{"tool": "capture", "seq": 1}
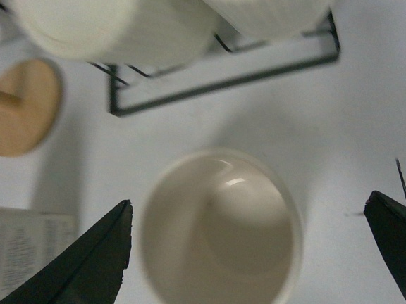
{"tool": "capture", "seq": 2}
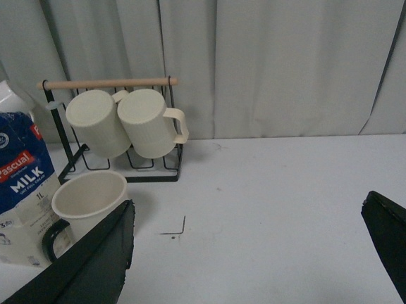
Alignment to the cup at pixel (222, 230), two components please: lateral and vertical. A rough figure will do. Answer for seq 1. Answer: left by 2 millimetres and down by 111 millimetres
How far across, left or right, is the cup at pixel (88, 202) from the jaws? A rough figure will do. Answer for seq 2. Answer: left by 198 millimetres
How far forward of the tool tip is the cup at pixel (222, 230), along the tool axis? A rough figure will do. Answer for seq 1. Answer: 86 millimetres
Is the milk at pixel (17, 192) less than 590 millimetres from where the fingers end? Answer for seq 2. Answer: yes
